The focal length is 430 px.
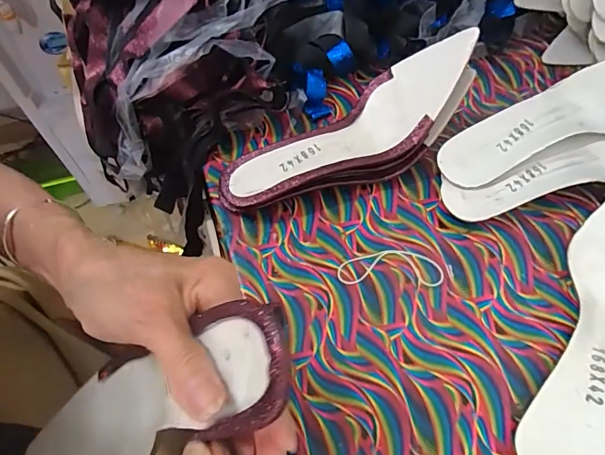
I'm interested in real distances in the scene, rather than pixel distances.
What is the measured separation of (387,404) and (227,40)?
0.35 meters

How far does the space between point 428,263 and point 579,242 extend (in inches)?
4.81

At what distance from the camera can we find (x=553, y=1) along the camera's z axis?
0.49m

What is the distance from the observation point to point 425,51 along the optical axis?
418 millimetres

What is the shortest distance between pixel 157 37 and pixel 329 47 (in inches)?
7.12

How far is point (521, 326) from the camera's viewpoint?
14.81 inches

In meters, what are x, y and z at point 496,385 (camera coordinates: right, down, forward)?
(0.149, 0.122, 0.354)

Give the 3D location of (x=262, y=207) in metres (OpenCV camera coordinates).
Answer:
(-0.039, -0.019, 0.404)

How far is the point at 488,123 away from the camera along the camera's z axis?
0.42m

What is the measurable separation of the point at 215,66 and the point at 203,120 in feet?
0.18

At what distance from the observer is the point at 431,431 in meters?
0.34

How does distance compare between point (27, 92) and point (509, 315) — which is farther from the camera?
point (27, 92)

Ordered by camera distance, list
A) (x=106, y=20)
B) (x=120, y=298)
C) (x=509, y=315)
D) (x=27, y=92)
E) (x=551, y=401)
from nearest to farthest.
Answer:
(x=120, y=298), (x=551, y=401), (x=509, y=315), (x=106, y=20), (x=27, y=92)

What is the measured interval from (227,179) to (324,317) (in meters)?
0.15

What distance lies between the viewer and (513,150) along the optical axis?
16.37 inches

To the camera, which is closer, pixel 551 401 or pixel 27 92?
pixel 551 401

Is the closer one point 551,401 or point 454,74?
point 551,401

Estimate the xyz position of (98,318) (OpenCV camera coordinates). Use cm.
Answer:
(-10.5, 4.7, 21.6)

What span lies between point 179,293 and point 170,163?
286mm

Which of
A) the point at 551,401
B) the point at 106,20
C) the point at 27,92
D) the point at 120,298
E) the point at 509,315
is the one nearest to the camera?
the point at 120,298

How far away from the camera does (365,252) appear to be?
0.40 meters

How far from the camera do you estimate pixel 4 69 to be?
0.76 metres

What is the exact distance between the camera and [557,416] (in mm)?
332
